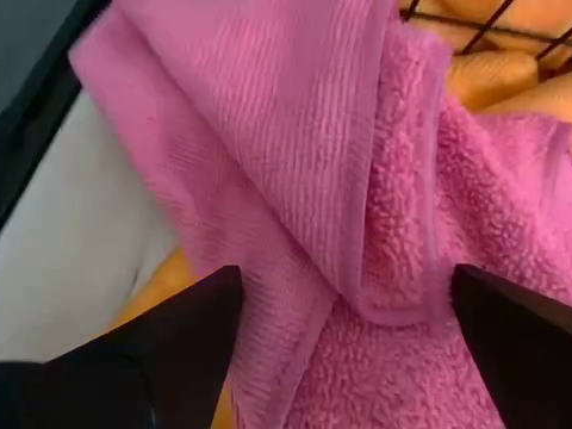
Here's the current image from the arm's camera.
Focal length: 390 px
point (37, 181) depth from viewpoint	0.16 metres
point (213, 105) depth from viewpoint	0.11 metres
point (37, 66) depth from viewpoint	0.17 metres
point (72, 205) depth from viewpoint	0.15 metres
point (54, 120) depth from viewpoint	0.17 metres
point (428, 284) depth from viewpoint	0.10 metres
